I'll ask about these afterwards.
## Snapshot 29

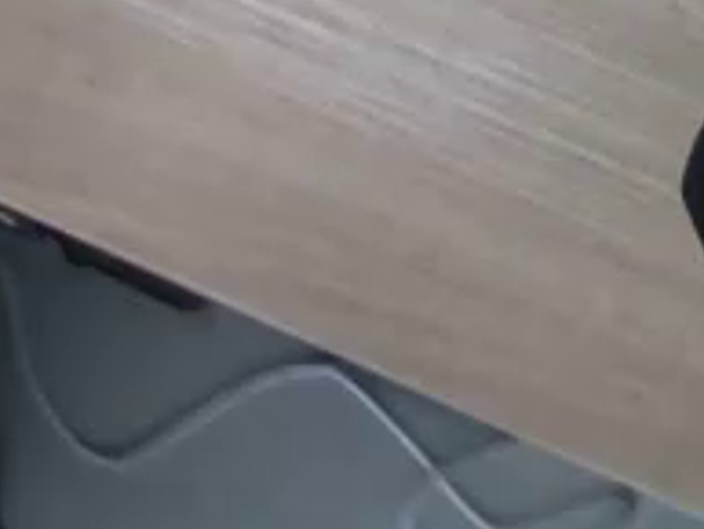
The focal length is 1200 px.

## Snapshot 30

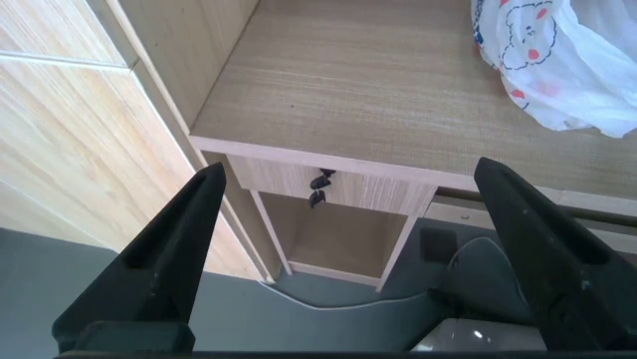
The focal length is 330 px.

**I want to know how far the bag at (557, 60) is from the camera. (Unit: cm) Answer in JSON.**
{"estimate_cm": 31.2}

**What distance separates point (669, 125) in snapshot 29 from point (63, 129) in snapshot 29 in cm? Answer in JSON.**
{"estimate_cm": 17.4}

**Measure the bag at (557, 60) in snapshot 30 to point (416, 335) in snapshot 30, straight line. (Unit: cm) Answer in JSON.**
{"estimate_cm": 78.2}

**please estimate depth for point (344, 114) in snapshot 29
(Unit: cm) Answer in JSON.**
{"estimate_cm": 34.7}

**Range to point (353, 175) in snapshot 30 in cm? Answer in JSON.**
{"estimate_cm": 41.6}

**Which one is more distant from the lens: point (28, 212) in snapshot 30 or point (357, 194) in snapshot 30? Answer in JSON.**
{"estimate": "point (28, 212) in snapshot 30"}

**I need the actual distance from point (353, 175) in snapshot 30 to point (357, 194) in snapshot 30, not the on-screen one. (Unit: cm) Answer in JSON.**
{"estimate_cm": 5.2}

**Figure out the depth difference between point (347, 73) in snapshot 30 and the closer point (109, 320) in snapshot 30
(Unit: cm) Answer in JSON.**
{"estimate_cm": 37.9}

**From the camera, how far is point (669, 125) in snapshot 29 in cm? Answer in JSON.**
{"estimate_cm": 36.8}

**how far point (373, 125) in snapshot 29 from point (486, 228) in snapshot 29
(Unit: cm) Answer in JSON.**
{"estimate_cm": 4.4}

